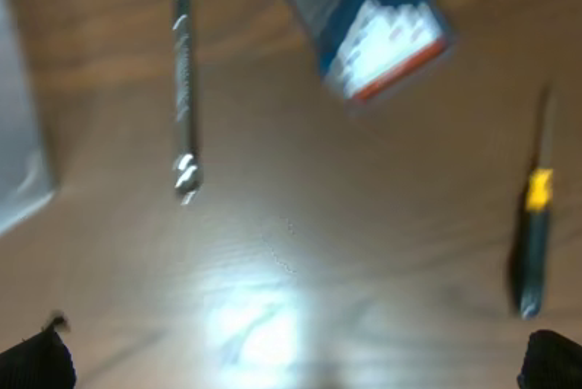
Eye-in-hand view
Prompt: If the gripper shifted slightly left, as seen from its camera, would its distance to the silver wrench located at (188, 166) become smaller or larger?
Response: smaller

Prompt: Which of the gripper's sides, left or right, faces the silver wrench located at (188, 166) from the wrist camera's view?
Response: left

